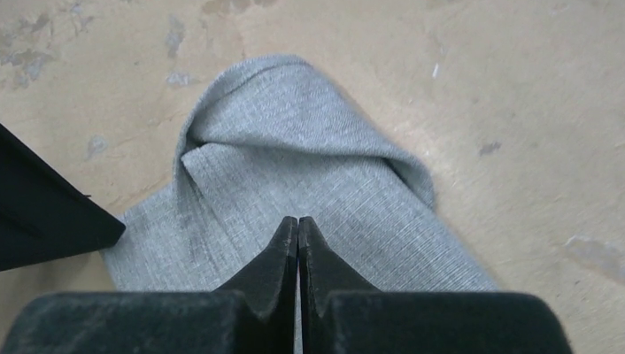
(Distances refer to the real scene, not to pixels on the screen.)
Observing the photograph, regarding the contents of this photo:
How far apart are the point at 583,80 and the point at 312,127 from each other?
13.5cm

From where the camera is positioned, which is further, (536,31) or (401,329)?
(536,31)

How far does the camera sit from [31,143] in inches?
10.18

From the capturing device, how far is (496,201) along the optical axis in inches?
6.94

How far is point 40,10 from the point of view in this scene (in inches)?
12.64

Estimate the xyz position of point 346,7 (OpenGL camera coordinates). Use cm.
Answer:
(2.1, 10.7, -24.4)

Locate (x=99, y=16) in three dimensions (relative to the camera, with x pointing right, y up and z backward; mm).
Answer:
(-168, 127, -299)

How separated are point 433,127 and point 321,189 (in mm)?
66

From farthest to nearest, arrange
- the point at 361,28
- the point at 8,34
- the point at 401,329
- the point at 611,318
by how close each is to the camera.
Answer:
the point at 8,34 > the point at 361,28 > the point at 611,318 > the point at 401,329

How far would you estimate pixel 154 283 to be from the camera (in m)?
0.185

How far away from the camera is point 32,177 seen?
6.08 inches

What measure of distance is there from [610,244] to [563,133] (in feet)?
0.176

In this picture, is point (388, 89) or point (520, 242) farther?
point (388, 89)

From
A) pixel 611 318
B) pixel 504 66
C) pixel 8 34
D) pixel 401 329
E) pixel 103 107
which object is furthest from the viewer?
pixel 8 34

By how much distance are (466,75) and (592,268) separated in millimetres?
108

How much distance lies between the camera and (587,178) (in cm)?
17.2

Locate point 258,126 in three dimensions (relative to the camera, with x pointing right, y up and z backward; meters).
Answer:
(-0.026, 0.024, -0.183)

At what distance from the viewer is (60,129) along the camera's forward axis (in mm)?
258

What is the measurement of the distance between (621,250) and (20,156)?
245 millimetres

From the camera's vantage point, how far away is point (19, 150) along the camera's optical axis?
0.146 meters

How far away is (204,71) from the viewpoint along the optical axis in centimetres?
24.9

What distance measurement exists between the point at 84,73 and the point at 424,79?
23.7cm

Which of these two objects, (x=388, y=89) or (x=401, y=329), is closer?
(x=401, y=329)
